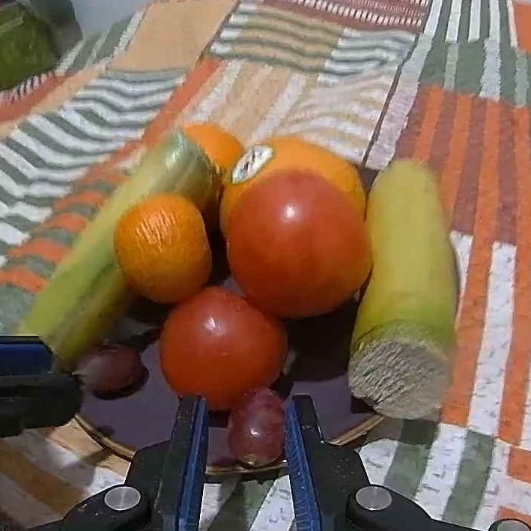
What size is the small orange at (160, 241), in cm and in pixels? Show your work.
Real span ≈ 3.9 cm
Opposite edges: (146, 197), (179, 300)
Apparent span = √((179 - 146)² + (300 - 197)²) = 108 px
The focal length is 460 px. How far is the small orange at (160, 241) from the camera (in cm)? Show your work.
Distance = focal length × real span / apparent span = 460 × 3.9 / 108 = 16.6 cm
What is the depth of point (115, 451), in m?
0.16
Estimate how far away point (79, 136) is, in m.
0.39
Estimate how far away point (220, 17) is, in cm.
43.6
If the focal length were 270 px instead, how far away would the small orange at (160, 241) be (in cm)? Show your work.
Distance = focal length × real span / apparent span = 270 × 3.9 / 108 = 9.8 cm
